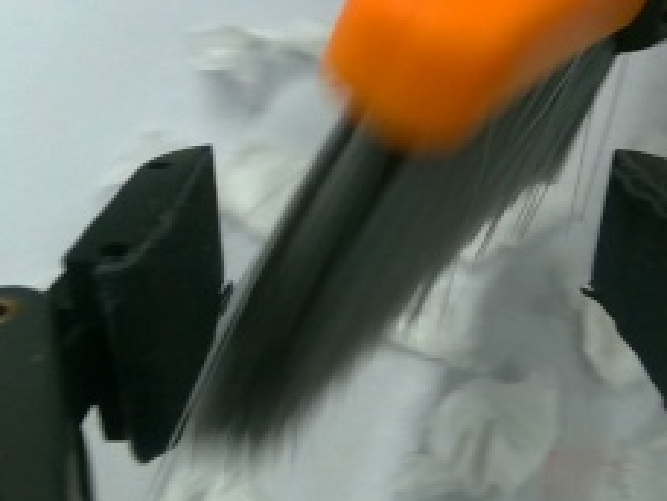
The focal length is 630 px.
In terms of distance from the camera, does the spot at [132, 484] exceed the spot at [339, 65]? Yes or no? Yes.
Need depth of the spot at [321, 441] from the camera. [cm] Measured from the camera, the spot at [321, 441] is 20.1 centimeters away.
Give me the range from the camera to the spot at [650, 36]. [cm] The camera is separated from the spot at [650, 36] by 12.9 centimeters.
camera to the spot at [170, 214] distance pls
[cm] The estimated depth of the spot at [170, 214] from the camera is 9.0 centimeters.
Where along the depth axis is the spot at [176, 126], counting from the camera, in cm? The spot at [176, 126] appears at a camera distance of 26.7 centimeters.
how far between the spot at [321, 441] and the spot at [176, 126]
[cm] The 3D distance between the spot at [321, 441] and the spot at [176, 126] comes to 14.4 centimeters.
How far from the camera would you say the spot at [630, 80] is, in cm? The distance from the camera to the spot at [630, 80] is 24.8 centimeters.
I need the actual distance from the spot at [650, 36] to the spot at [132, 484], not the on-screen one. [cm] Straight-line distance, the spot at [650, 36] to the spot at [132, 484]: 19.1 centimeters.
